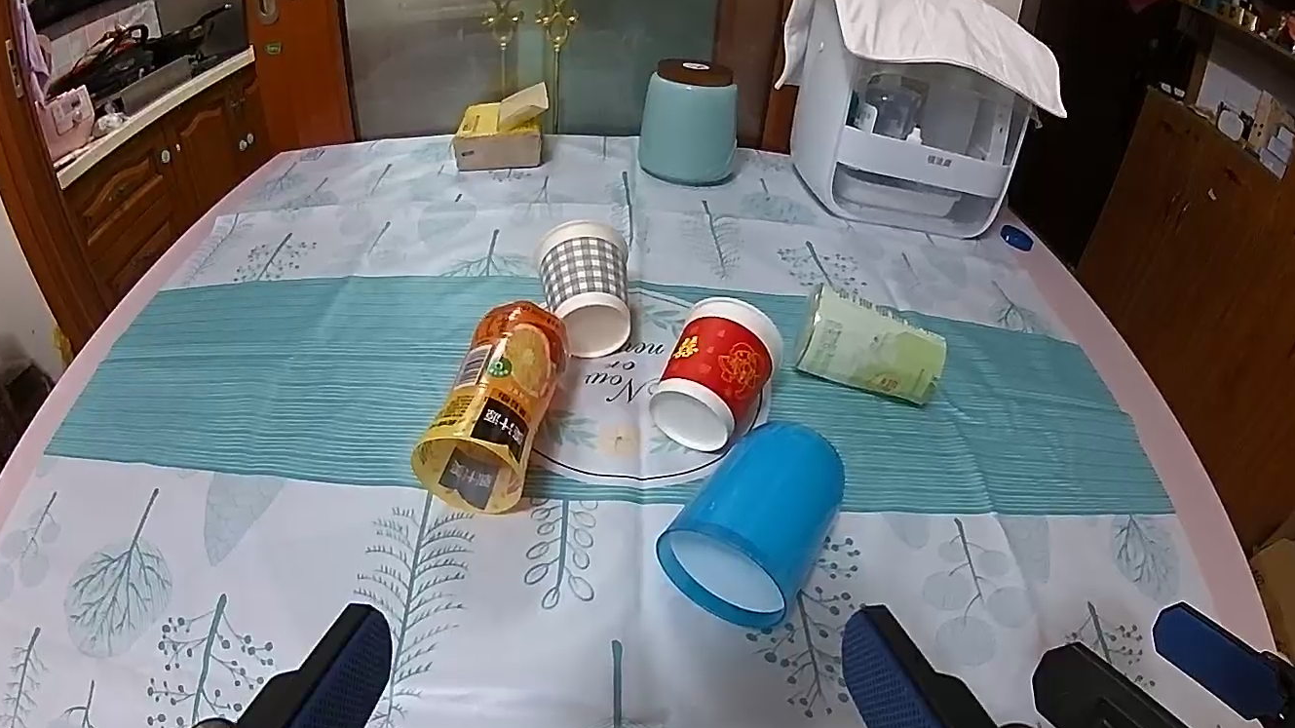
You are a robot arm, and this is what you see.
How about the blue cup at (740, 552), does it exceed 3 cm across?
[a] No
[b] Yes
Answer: b
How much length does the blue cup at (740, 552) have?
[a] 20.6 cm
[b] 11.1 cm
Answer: b
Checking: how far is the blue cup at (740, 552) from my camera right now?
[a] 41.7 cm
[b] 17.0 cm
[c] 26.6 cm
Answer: c
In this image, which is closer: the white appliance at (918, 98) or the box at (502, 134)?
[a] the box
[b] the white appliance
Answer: b
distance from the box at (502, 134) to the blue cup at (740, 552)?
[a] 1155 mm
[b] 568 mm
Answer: b
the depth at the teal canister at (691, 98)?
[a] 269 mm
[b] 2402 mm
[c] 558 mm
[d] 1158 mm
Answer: c
